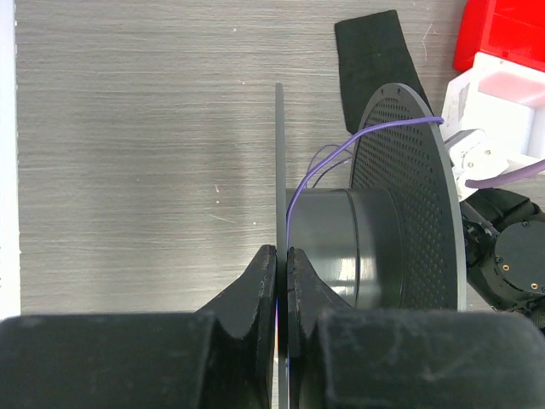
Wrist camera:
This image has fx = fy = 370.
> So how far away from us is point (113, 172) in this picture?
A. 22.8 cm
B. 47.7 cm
B
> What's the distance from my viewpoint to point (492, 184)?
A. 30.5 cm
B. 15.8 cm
A
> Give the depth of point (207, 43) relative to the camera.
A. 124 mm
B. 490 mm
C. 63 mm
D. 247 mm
B
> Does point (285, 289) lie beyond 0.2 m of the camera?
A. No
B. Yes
A
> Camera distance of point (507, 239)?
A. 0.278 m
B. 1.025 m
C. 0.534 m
A
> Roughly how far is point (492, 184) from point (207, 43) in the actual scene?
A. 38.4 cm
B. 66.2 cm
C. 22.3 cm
A
